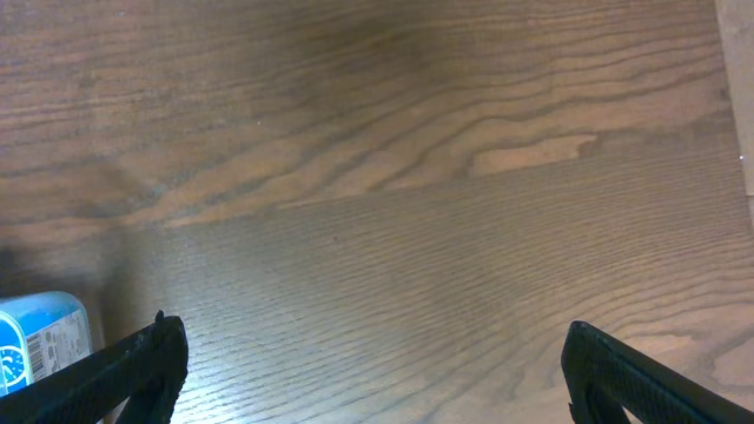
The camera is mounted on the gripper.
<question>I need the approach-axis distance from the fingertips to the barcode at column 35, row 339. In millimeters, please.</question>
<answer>Close to 77 mm.</answer>
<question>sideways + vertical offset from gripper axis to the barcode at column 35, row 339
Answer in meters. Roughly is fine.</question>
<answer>Go 0.17 m left and 0.07 m down.</answer>
